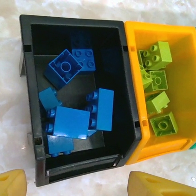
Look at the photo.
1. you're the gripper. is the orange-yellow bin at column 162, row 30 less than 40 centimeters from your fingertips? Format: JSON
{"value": true}
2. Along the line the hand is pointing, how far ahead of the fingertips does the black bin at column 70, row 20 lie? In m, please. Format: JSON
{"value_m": 0.15}
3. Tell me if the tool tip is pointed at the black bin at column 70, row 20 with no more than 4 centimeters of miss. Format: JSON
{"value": false}
